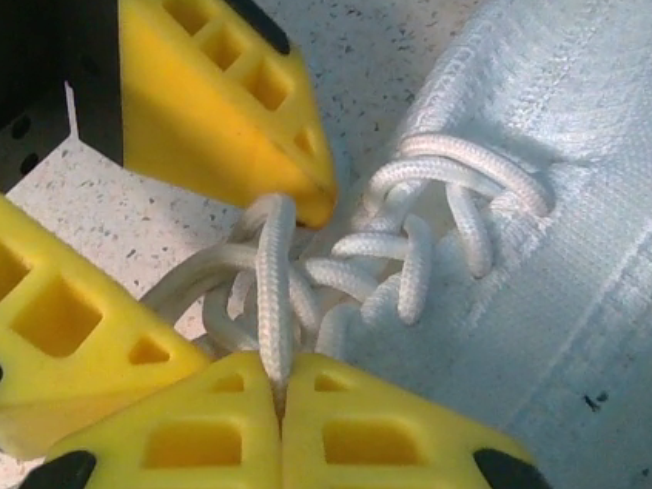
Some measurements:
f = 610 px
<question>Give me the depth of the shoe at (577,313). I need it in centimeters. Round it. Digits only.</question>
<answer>12</answer>
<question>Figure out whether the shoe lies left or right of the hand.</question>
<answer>right</answer>
